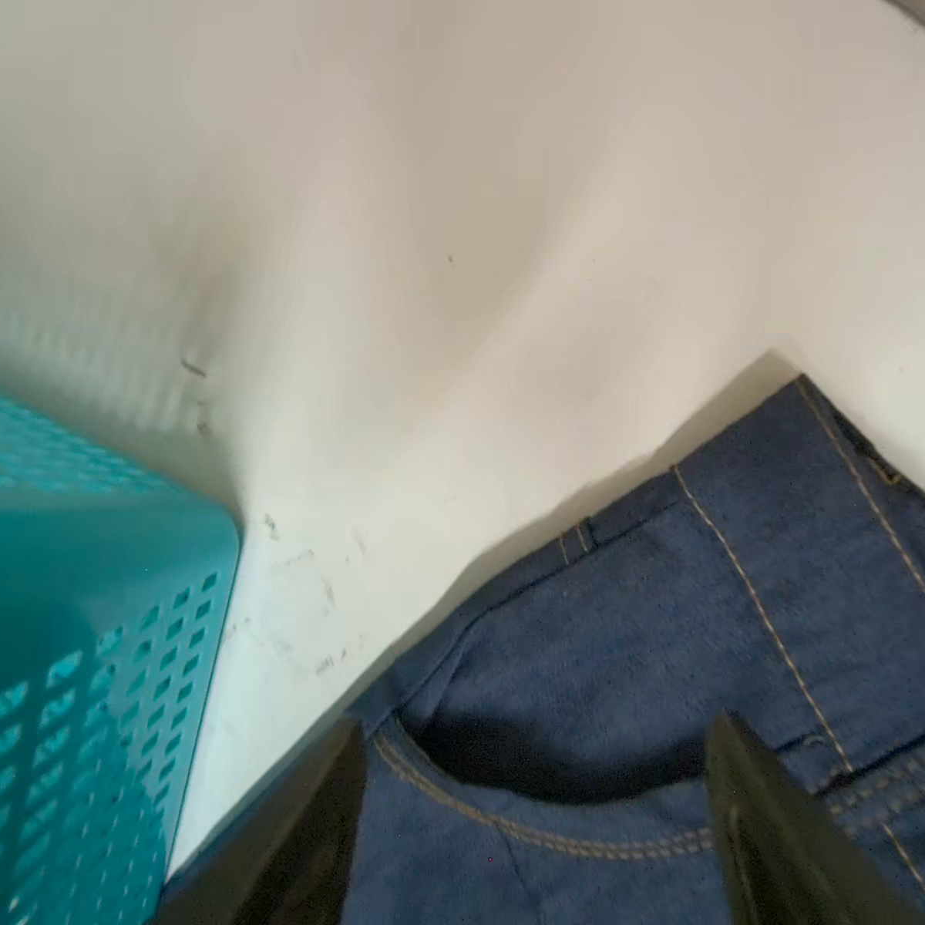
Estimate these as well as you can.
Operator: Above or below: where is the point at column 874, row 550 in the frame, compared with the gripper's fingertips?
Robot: above
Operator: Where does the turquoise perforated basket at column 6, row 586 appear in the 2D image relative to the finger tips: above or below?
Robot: above
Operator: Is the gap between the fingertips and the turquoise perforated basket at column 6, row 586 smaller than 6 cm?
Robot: no
